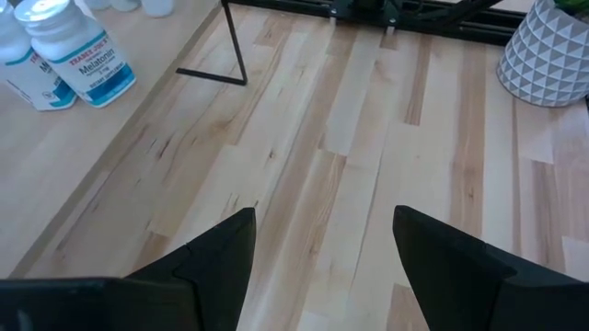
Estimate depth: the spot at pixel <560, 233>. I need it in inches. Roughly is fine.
Around 14 inches.
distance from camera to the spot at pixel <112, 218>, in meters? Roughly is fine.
Approximately 0.38 meters.
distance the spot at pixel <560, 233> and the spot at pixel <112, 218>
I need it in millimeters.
Just about 554 millimeters.
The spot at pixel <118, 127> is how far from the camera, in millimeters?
That's 266 millimeters.
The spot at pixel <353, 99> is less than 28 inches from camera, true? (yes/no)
yes
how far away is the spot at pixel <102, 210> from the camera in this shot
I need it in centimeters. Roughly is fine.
I'd say 39 centimeters.
